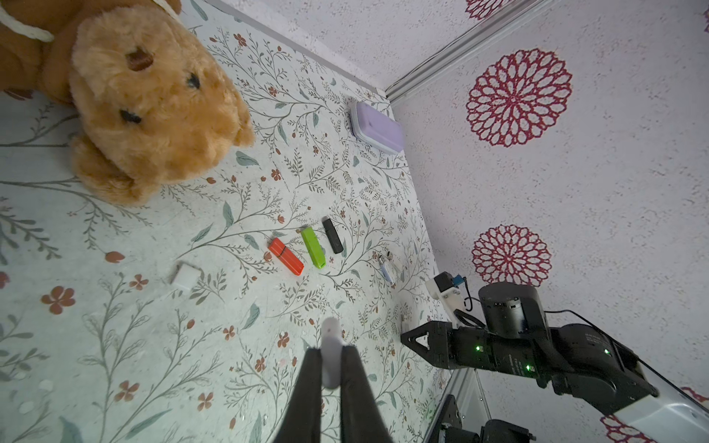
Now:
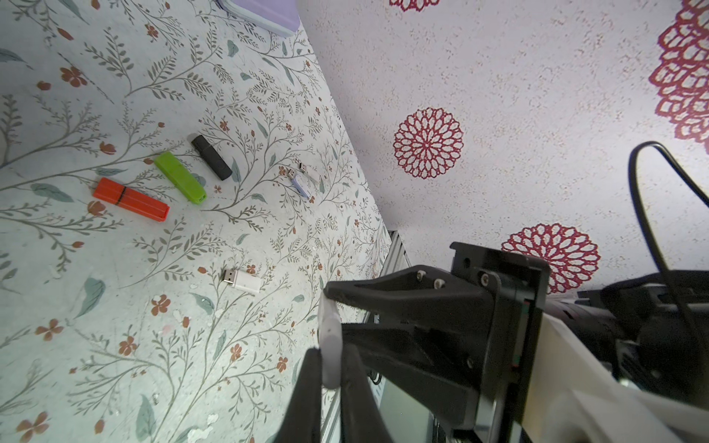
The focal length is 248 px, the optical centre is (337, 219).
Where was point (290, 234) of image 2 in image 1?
[373, 312]
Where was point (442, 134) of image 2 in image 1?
[527, 252]
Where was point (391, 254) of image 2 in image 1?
hidden
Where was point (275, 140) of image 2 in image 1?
[373, 229]
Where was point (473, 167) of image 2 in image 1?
[564, 292]
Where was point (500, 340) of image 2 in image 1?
moved
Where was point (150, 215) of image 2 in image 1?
[292, 269]
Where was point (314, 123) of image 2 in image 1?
[402, 220]
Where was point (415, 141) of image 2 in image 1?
[496, 252]
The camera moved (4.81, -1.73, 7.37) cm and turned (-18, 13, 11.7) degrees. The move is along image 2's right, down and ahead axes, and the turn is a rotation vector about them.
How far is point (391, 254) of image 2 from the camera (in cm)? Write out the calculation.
Same point in image 1: hidden, so can't triangulate
Depth by eye ≈ 70.7 cm
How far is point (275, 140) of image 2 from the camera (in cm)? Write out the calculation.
Same point in image 1: (373, 229)
Lens distortion: small
Without the rotation = (373, 229) rotated by (18, -13, -11.7) degrees = (310, 148)
Shift in x = 310 - 275 = 35 px
Pixels from centre = 310 - 337 = -27 px
Depth = (focal length × move right - pixels from centre × move ahead) / shift = (248 × 4.81 - (-27) × 7.37) / 35 = (1192.88 - (-198.99)) / 35 = 1391.87 / 35 = 39.8 cm
